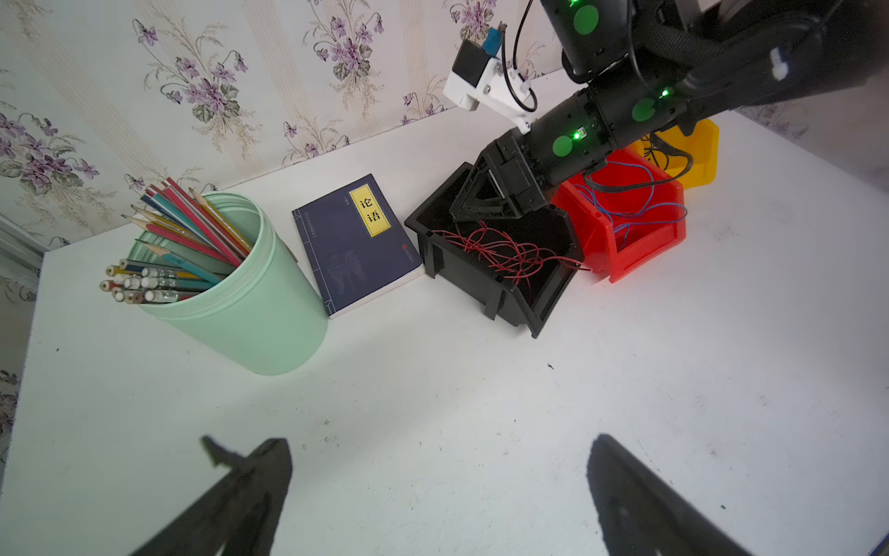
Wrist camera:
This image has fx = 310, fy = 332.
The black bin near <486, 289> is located 24 cm from the end effector's fingertips.
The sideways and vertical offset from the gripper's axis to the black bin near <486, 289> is 5 cm right and 7 cm down.
